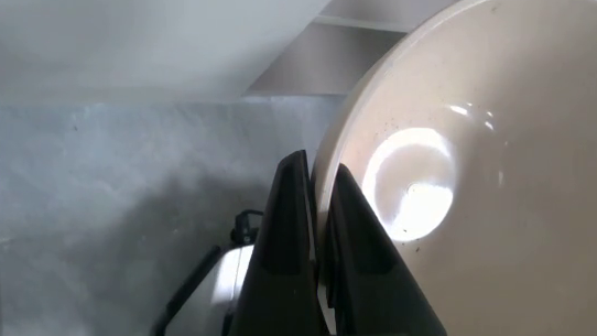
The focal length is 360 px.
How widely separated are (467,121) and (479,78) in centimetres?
2.2

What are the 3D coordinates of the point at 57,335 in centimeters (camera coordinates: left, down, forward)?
(41.9, 29.2, 59.2)

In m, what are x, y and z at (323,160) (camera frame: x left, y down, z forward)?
(-0.007, -0.002, 0.103)

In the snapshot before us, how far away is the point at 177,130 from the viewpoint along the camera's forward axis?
69.7cm

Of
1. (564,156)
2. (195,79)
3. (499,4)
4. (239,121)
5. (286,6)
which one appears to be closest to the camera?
(499,4)

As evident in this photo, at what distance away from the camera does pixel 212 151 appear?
2.414 feet

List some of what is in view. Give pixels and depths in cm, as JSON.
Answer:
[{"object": "bowl", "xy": [486, 180], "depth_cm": 17.7}]

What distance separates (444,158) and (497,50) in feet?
0.18

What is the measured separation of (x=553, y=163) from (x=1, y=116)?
706 mm

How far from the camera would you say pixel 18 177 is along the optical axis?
0.57m

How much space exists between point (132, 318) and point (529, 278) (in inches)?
27.14

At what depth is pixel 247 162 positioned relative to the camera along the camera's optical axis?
30.53 inches

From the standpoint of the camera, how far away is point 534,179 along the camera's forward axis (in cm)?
17.0

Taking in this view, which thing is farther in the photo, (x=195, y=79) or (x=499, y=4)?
(x=195, y=79)

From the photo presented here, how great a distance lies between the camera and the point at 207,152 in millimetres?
731

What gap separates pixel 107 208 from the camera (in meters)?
0.63

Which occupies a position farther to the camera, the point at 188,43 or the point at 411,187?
the point at 188,43

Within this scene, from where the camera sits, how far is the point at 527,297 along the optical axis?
16.2 centimetres
